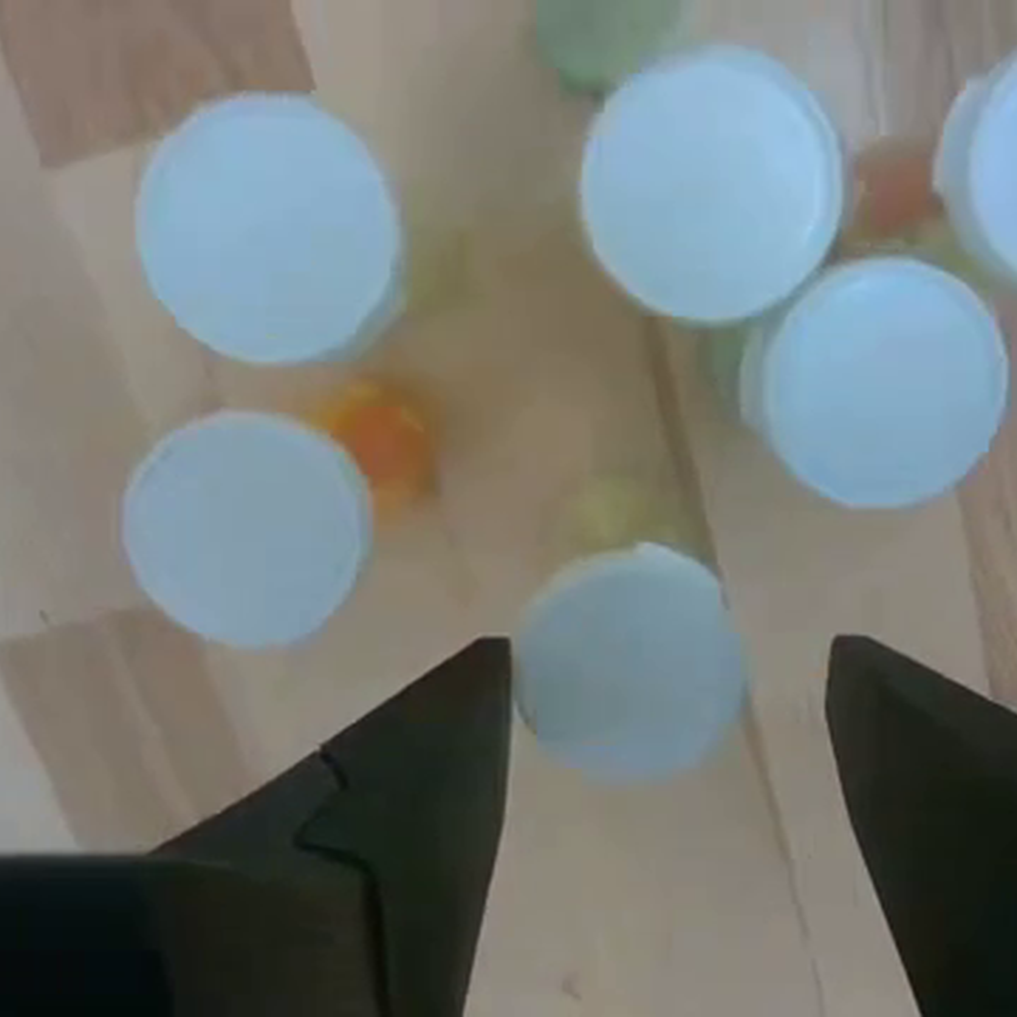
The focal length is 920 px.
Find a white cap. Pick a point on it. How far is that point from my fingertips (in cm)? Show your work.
Where the fingertips would meet: at (679, 671), depth ≈ 10.9 cm
White cap: at (247, 498), depth ≈ 9.8 cm
Forward = object depth - fingertip depth = 9.8 - 10.9 = -1.1 cm
Right of the fingertips ≈ -4.7 cm
Down from the fingertips ≈ -2.0 cm
Distance = √(forward² + right² + down²) = √((-1.1)² + (-4.7)² + (-2.0)²) = 5.2 cm
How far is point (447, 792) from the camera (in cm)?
7.6
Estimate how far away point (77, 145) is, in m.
0.147
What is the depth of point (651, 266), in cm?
9.2
